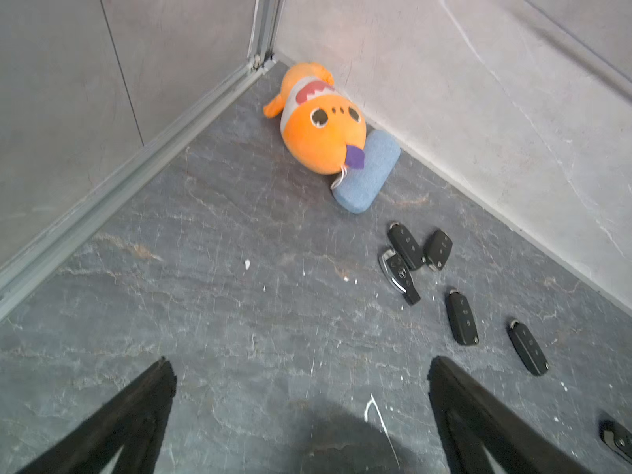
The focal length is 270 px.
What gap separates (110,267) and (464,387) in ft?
1.05

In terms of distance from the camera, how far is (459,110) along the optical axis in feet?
1.46

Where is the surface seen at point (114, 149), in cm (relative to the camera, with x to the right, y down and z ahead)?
(-25.1, -10.2, 31.2)

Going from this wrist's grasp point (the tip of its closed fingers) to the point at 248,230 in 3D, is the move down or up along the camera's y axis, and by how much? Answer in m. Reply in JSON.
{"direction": "up", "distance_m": 0.055}

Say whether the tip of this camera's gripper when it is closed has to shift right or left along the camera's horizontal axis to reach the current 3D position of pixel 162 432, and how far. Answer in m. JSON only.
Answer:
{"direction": "left", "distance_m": 0.046}

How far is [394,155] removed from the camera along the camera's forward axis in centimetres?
42.4

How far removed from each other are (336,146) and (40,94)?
289 millimetres

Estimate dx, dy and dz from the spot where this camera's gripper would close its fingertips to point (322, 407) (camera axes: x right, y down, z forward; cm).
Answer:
(1.1, 12.3, 19.4)

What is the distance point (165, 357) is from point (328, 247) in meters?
0.22

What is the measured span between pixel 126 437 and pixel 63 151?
310mm

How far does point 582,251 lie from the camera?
53.2 centimetres

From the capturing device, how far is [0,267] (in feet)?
0.80

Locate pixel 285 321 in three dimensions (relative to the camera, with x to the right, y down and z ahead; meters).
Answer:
(-0.036, 0.091, 0.309)

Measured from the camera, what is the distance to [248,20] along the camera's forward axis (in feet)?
1.38

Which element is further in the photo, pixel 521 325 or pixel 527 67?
pixel 521 325

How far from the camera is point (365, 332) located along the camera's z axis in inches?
13.33

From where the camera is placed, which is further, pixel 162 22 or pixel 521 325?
pixel 521 325

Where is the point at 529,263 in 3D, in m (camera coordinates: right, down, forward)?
(0.376, 0.043, 0.494)

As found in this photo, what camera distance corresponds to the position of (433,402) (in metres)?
0.10

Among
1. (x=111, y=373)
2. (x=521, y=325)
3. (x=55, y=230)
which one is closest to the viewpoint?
(x=111, y=373)

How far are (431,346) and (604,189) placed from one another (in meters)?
0.38

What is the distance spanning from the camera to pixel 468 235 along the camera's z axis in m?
0.47

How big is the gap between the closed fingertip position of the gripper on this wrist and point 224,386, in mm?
212

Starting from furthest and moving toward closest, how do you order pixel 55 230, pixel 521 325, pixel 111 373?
pixel 521 325 > pixel 55 230 > pixel 111 373

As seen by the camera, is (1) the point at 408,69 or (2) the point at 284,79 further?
(1) the point at 408,69

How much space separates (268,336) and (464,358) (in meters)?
0.27

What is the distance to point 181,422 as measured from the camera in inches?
9.62
